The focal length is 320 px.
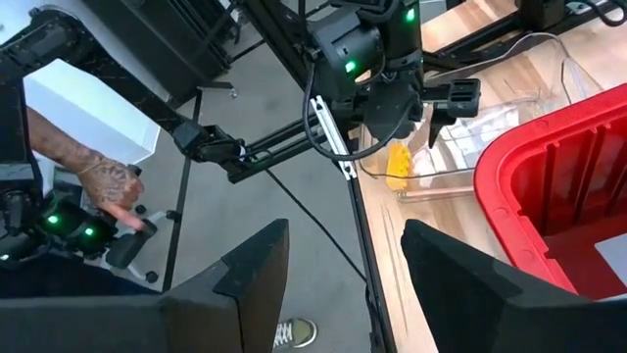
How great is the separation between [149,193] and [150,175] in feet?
0.619

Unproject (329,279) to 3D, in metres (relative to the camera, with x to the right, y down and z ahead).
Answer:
(0.042, 0.416, 1.284)

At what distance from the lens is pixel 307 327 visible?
119.2 centimetres

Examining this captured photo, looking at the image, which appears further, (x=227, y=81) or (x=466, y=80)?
(x=227, y=81)

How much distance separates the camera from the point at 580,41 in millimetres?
467

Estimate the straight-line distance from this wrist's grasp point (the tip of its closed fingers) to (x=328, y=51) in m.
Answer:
0.233

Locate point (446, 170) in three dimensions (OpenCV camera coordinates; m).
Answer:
(0.192, -0.011, 0.478)

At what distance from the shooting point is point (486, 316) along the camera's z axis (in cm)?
6.2

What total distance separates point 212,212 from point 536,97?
169.0 cm

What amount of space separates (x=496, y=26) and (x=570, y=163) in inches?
14.81

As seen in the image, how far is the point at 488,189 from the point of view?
231 millimetres

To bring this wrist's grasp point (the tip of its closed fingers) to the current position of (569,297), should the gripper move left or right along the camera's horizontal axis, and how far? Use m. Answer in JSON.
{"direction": "right", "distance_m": 0.034}

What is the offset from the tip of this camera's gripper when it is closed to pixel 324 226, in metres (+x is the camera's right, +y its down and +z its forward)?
(0.013, 0.203, 1.305)

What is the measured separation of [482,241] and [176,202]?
1987 millimetres

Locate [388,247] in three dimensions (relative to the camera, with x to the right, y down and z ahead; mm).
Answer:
(101, 103, 462)

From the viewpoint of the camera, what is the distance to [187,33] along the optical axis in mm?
2283

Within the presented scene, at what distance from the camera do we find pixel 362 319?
1150mm

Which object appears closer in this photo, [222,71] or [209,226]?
[209,226]

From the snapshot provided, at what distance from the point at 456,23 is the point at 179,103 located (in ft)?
8.324

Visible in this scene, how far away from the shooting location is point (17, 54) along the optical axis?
0.402 m

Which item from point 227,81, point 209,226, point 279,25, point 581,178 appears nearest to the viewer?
point 581,178

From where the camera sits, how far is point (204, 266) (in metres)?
1.644

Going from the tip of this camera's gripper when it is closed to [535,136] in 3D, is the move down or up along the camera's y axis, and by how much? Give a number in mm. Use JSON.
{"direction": "up", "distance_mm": 50}

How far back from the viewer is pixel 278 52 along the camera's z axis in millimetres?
453

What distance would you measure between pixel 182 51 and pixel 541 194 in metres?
2.466

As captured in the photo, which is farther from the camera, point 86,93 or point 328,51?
point 86,93

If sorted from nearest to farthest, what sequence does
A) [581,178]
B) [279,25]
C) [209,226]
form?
1. [581,178]
2. [279,25]
3. [209,226]
